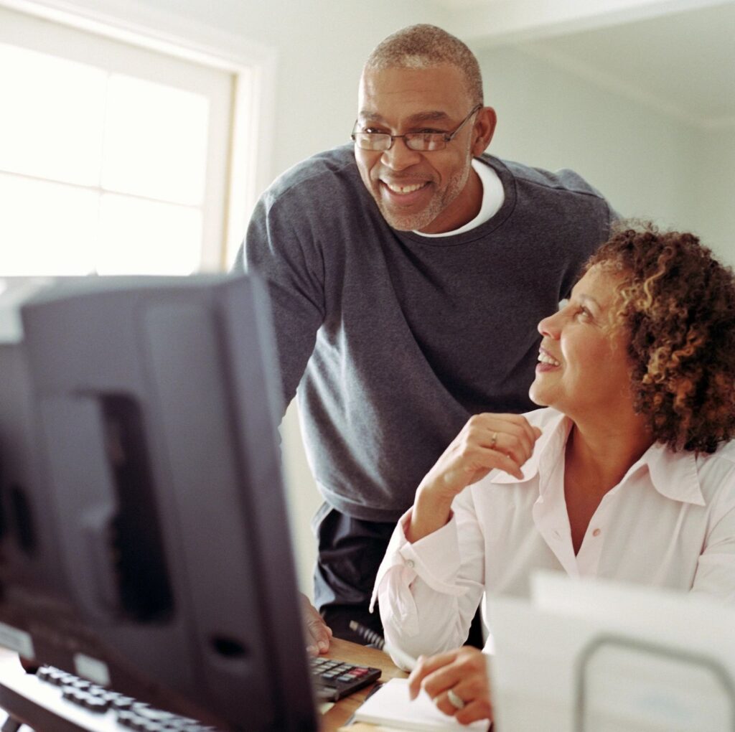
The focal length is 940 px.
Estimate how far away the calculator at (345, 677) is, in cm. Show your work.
Opposite edges: (311, 675), (380, 675)
Real span ≈ 8.7 cm
Span in the image = 380 − 311 = 69 px
Depth = focal length × real span ÷ span in the image = 940 × 8.7 ÷ 69 = 118.5 cm
